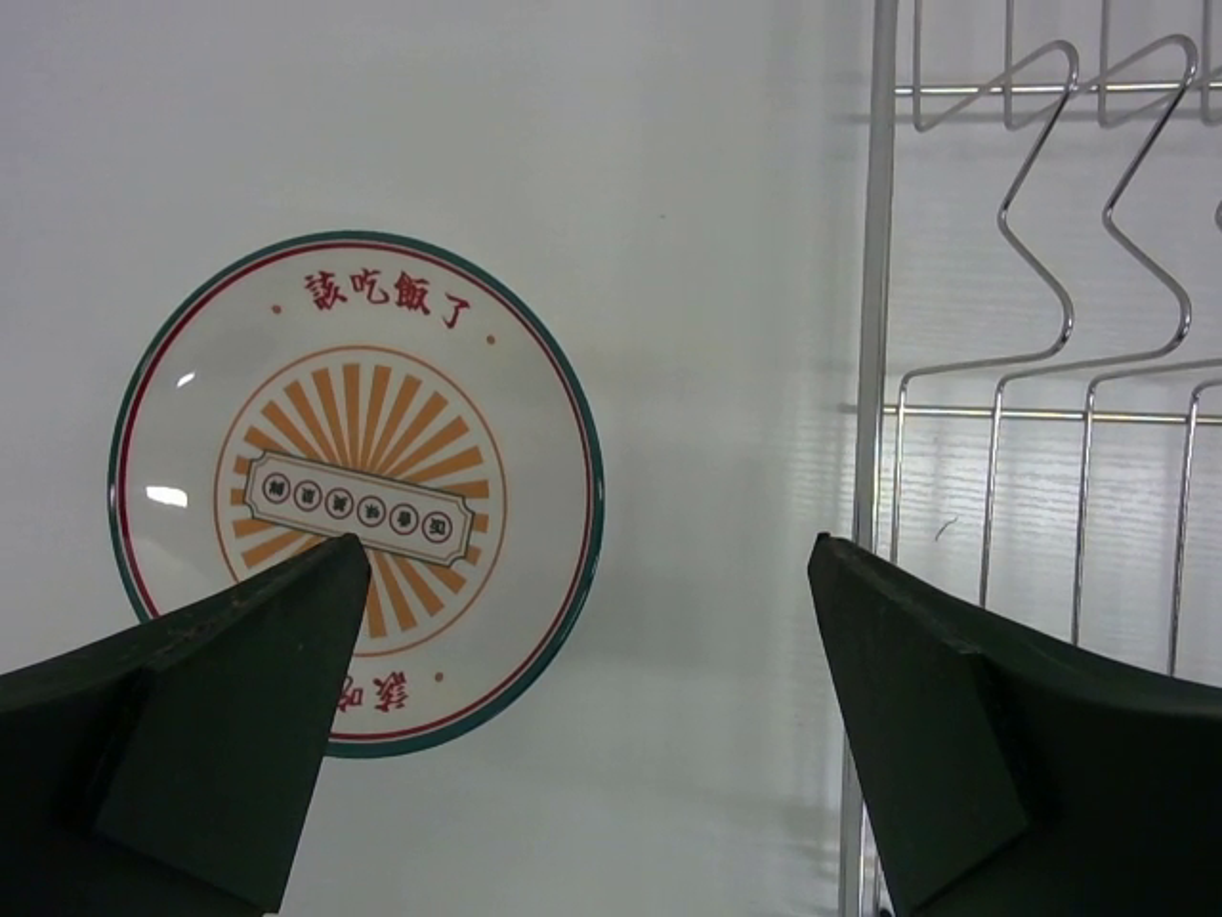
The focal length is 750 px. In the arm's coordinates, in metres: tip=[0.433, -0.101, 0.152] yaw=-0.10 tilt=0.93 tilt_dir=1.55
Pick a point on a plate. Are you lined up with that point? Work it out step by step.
Plate: pixel (358, 383)
Where the gripper would land if it went straight down: (639, 525)
Offset right in the image ~ -0.110 m
Offset up in the image ~ 0.057 m
Image right, in the arm's axes = (cos(yaw), sin(yaw)) = (cos(-0.10), sin(-0.10)) = (0.995, -0.100)
Image up, in the arm's axes = (-sin(yaw), cos(yaw)) = (0.100, 0.995)
Move = offset right * image right + offset up * image up = -0.110 * (0.995, -0.100) + 0.057 * (0.100, 0.995) = (-0.104, 0.068) m
Goal = tip + move = (0.433, -0.101) + (-0.104, 0.068) = (0.329, -0.033) m
Distance to move = sqrt((-0.104)**2 + 0.068**2) = 0.124 m
Lined up (within 0.02 m)? 0.124 >= 0.02, so no
